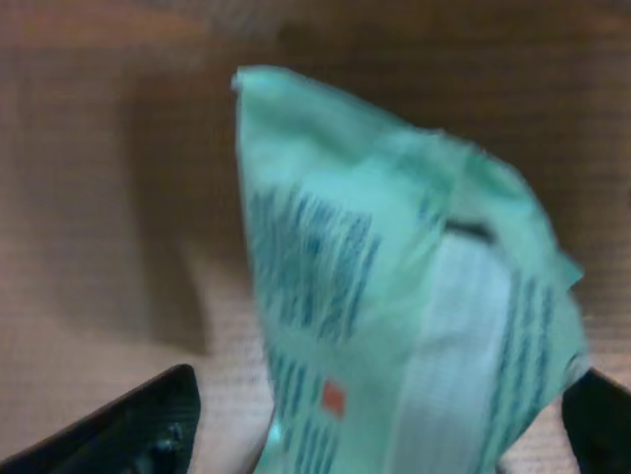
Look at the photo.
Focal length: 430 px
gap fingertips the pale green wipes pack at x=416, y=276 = 4.4 cm
